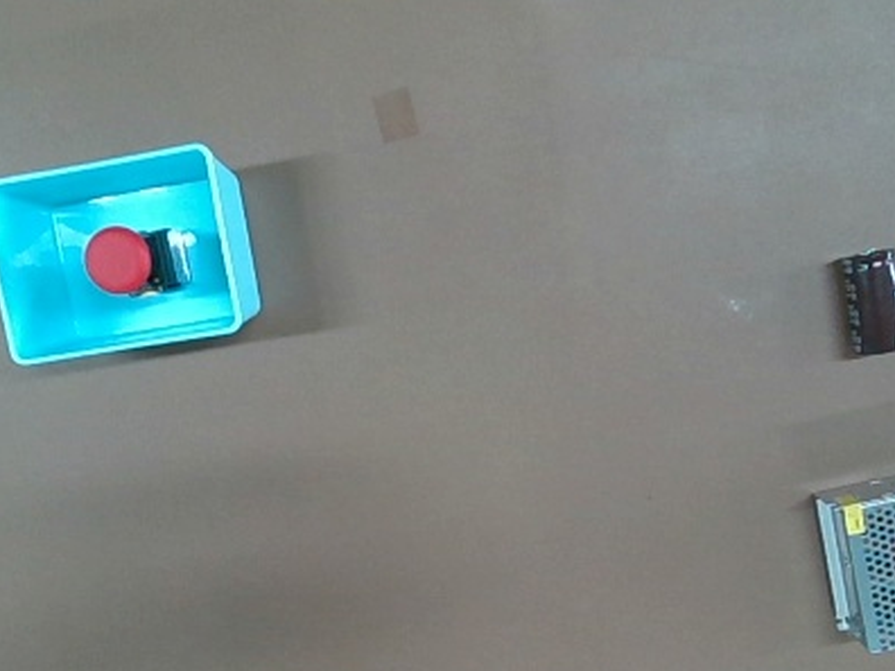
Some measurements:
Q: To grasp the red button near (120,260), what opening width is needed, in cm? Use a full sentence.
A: The red button near (120,260) is approximately 3.7 centimeters in width.
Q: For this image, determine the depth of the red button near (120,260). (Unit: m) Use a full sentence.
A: The red button near (120,260) lies at roughly 0.502 meters from the camera.
